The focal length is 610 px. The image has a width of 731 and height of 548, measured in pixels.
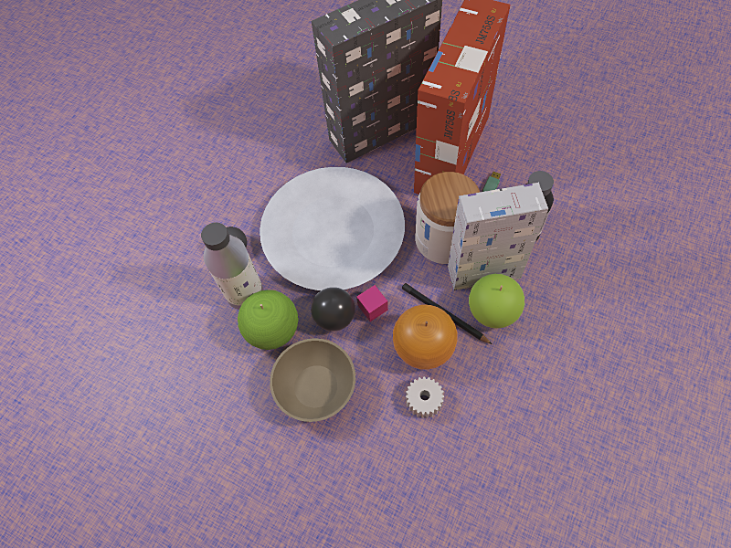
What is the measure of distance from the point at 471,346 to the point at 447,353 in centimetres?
6.9

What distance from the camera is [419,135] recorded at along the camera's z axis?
0.776 m

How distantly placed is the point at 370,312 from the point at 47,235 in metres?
0.493

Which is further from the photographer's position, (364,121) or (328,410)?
(364,121)

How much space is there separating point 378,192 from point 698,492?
1.786 ft

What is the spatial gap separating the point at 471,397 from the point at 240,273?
32.1 centimetres

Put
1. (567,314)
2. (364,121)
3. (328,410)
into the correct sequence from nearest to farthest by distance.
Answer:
(328,410), (567,314), (364,121)

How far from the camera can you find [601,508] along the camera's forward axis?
68.5 centimetres

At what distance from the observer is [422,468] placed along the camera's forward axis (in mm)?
713

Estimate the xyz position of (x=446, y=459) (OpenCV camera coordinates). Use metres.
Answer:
(0.095, 0.219, 0.717)

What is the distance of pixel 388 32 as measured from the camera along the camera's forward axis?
0.753 meters

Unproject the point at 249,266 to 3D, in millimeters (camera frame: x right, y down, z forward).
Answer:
(-143, -10, 753)

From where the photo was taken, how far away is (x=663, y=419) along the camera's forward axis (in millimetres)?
726

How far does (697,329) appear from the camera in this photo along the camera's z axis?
776 millimetres

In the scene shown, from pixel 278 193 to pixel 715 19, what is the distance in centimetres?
79.2

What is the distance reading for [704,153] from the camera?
35.42 inches

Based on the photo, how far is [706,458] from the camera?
70.4 centimetres

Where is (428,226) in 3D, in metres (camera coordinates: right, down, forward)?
(0.078, -0.060, 0.763)

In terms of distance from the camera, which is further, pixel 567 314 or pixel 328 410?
pixel 567 314

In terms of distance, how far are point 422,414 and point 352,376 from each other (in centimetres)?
9.5

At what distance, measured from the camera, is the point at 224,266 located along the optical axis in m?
0.715

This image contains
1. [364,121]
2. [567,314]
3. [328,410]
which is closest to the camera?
[328,410]

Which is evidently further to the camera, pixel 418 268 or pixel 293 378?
pixel 418 268
